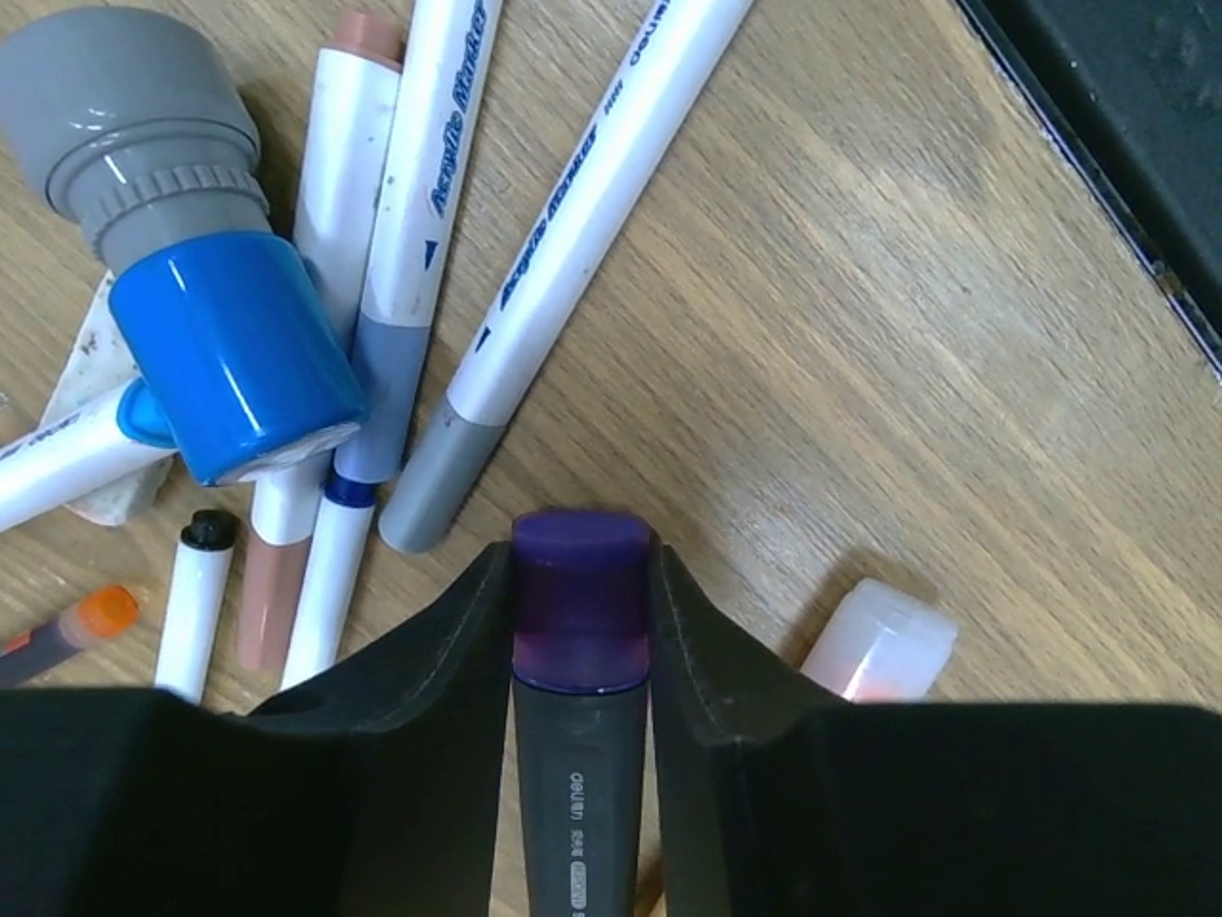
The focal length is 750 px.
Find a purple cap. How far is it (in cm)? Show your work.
Pixel: (579, 558)
Opposite edges: (582, 511), (582, 692)
Size in pixels = 692 − 511 = 181 px
Physical size ≈ 3.3 cm
Distance from the camera = focal length × physical size / size in pixels = 750 × 3.3 / 181 = 13.7 cm
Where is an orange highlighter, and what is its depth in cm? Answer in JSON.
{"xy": [90, 621], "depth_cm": 15.1}
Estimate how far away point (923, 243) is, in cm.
13.1
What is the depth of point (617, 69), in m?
0.124
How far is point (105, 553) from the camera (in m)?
0.155
